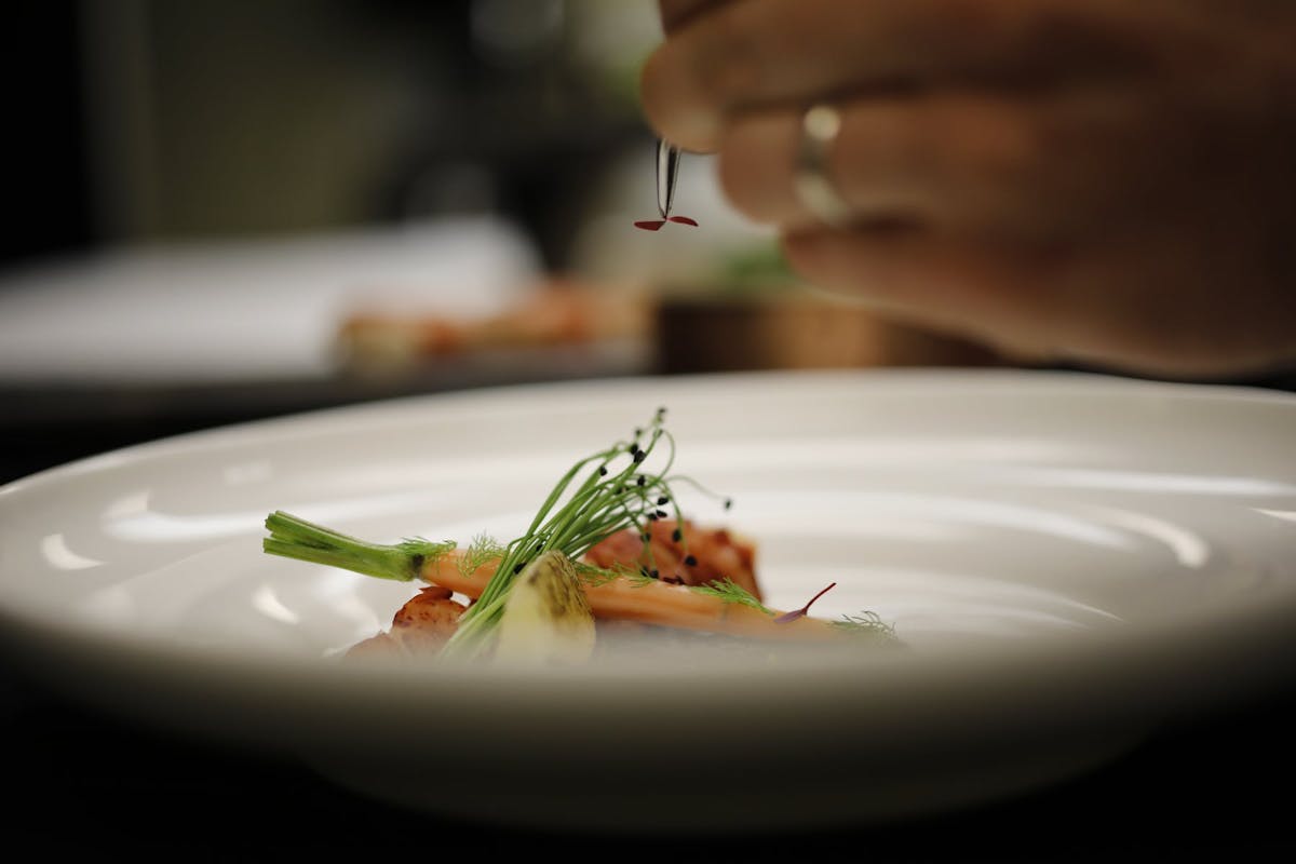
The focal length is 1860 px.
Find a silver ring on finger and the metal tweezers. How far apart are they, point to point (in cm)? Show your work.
Silver ring on finger: at (818, 167), depth ≈ 33.4 cm
Metal tweezers: at (666, 175), depth ≈ 33.3 cm
Offset in the image plane ≈ 2.7 cm
Depth offset = 33.4 - 33.3 = 0.1 cm
Distance = √(offset in the image plane² + depth offset²) = √(2.7² + 0.1²) = 2.7 cm
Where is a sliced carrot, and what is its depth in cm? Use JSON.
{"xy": [649, 605], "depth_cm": 35.7}
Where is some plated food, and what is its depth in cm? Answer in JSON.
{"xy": [572, 569], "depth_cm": 35.5}
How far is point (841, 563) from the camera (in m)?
0.409
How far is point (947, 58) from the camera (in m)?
0.320
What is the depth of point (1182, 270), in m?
0.327
